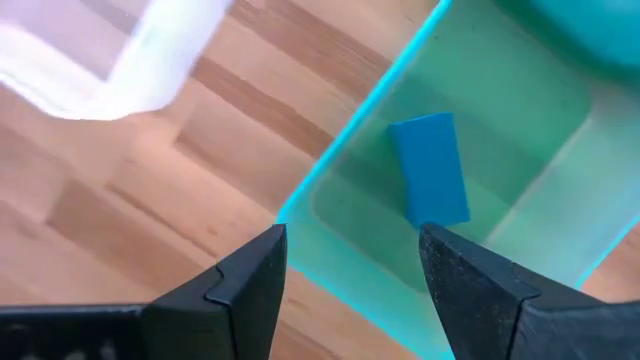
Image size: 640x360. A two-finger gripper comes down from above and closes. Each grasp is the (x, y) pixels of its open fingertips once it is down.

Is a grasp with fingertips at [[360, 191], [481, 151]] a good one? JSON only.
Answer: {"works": true}

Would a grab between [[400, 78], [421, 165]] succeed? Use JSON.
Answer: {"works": false, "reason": "finger_hits_object"}

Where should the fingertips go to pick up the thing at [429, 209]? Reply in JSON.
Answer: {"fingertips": [[377, 179], [462, 159]]}

